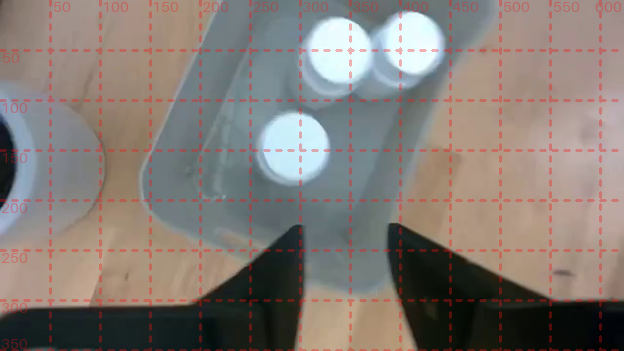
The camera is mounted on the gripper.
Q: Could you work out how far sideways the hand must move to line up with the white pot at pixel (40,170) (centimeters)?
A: Left by 13.7 centimeters.
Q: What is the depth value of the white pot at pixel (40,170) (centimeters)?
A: 14.4 centimeters.
